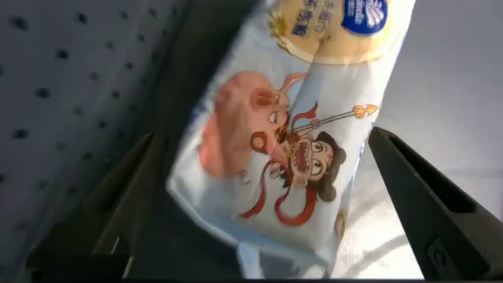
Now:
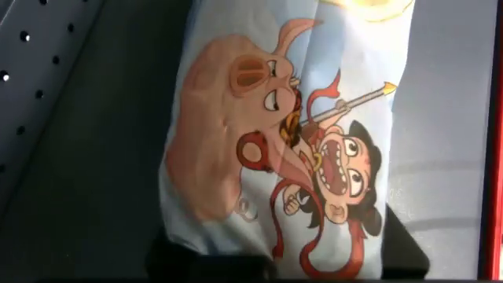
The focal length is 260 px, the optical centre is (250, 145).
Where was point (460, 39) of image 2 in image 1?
[479, 59]
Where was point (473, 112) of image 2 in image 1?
[493, 122]
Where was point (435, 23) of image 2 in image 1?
[455, 46]
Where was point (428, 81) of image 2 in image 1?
[449, 96]
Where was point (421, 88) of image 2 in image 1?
[443, 102]
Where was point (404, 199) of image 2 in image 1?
hidden
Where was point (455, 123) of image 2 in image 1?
[475, 132]
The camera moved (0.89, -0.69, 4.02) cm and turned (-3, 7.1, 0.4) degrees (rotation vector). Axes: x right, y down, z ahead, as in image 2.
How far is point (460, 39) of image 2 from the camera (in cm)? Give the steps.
Same point in image 1: (479, 59)
Lens distortion: small
Corrected for the turn = (479, 59) rotated by (3, -7.1, -0.4) degrees = (430, 51)
Disparity in x = 430 - 460 = -30 px
Pixels from centre = 430 - 250 = 180 px
Depth = (focal length * move right - pixels from centre * move ahead) / disparity = (260 * 0.89 - 180 * 4.02) / (-30) = (231.4 - 723.6) / (-30) = -492.2 / (-30) = 16.4 cm
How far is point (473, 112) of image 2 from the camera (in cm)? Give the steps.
Same point in image 1: (493, 122)
Lens distortion: small
Corrected for the turn = (493, 122) rotated by (3, -7.1, -0.4) degrees = (440, 110)
Disparity in x = 440 - 473 = -33 px
Pixels from centre = 440 - 250 = 190 px
Depth = (focal length * move right - pixels from centre * move ahead) / disparity = (260 * 0.89 - 190 * 4.02) / (-33) = (231.4 - 763.8) / (-33) = -532.4 / (-33) = 16.1 cm
